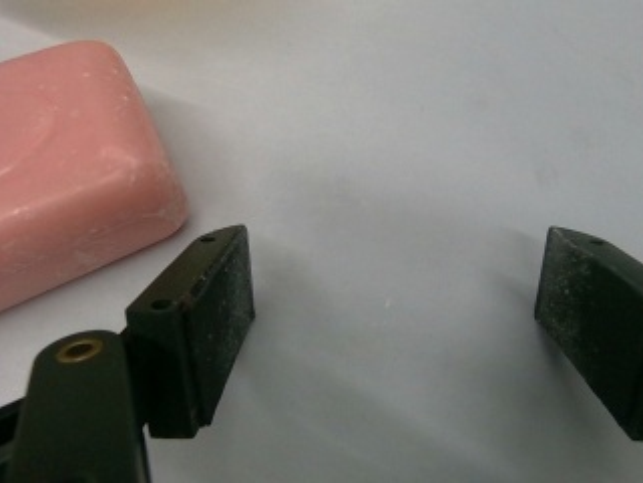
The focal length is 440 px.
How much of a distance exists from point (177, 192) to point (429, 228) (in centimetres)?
6.3

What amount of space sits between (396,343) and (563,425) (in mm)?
40

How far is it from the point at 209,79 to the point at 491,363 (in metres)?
0.119

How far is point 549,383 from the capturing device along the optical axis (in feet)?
0.310

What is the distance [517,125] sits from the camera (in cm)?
12.8

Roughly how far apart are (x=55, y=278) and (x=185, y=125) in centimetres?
5.7

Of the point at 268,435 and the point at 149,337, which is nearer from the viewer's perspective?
the point at 149,337

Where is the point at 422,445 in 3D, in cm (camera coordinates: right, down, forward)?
(2.2, 4.3, 9.1)

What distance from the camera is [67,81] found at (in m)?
0.106

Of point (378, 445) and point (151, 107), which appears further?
point (151, 107)

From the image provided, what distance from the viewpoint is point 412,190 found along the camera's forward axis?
0.120m

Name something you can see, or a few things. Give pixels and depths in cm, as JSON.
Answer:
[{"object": "soap bar", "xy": [33, 162], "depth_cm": 9.5}]

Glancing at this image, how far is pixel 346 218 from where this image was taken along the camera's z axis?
11.7 centimetres

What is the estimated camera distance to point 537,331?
0.329ft

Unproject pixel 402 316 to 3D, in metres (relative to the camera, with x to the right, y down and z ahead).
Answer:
(0.020, 0.018, 0.104)

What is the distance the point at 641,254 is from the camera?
4.22 inches

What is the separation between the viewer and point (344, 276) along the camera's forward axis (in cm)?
10.9

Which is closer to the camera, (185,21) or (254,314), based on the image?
(254,314)
